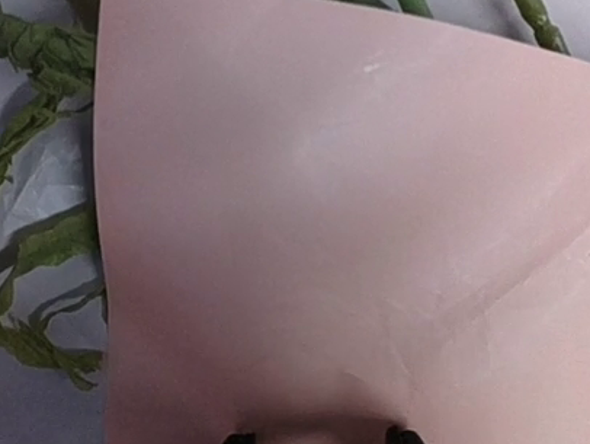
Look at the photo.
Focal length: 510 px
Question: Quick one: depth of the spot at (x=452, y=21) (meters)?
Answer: 0.099 m

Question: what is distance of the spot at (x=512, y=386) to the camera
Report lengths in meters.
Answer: 0.106 m

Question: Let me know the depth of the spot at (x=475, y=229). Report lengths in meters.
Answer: 0.096 m

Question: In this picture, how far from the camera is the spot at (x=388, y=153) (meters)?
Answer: 0.089 m

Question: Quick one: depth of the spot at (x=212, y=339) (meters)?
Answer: 0.086 m

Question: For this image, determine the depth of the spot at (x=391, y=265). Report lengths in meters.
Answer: 0.092 m

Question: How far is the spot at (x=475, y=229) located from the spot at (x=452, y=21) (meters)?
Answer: 0.044 m

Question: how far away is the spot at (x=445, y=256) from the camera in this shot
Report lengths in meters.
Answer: 0.095 m

